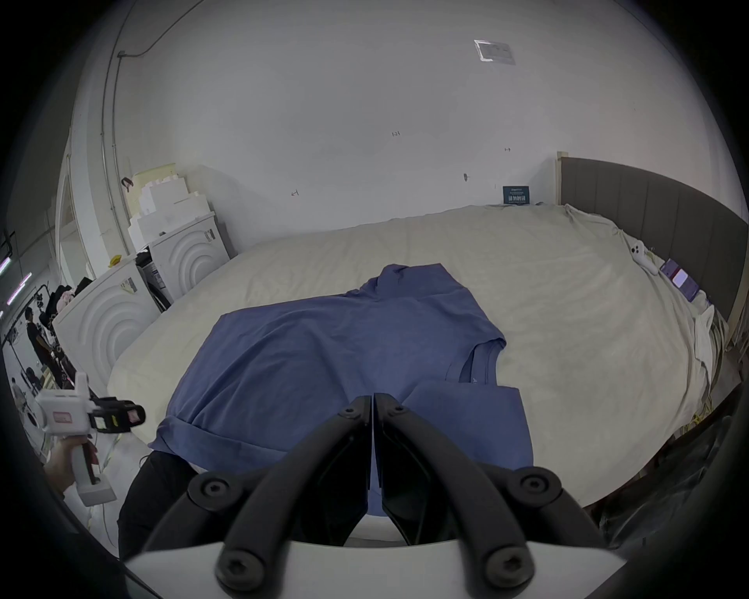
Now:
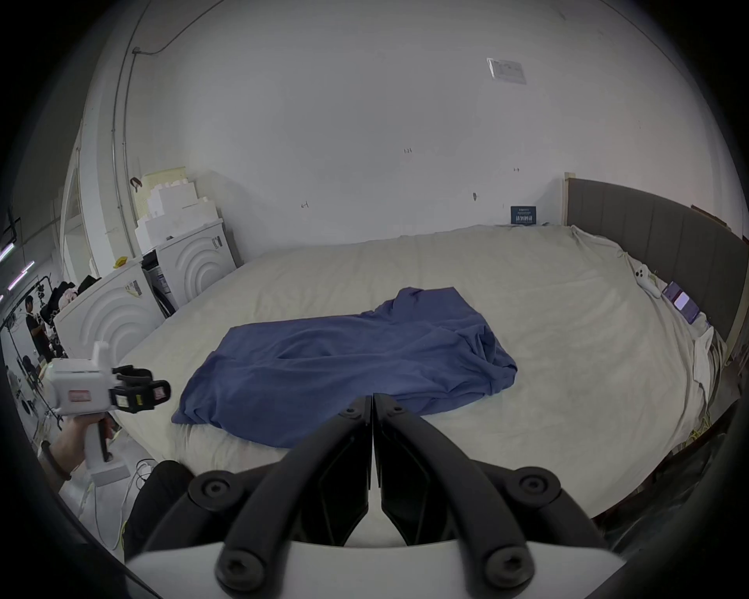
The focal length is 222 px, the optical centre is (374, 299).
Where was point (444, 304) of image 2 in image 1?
[430, 280]
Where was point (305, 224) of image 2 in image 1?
[296, 212]
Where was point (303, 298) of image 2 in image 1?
[292, 282]
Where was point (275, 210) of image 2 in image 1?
[265, 200]
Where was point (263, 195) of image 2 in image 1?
[253, 186]
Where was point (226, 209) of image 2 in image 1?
[217, 202]
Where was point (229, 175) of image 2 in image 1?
[219, 168]
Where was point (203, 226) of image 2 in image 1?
[195, 220]
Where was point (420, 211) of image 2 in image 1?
[411, 193]
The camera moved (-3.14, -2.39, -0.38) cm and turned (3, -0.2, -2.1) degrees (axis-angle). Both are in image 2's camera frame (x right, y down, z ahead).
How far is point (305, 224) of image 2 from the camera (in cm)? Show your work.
In image 1: (296, 212)
Lens distortion: too large to triangulate
Estimated depth ≈ 128.1 cm
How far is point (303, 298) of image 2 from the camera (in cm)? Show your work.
In image 1: (292, 282)
Lens distortion: small
Corrected for the turn = (292, 282) rotated by (-3, 0.2, 2.1) degrees = (294, 291)
Disparity in x = 294 - 303 = -9 px, too small to triangulate
Estimated depth ≈ 65.0 cm
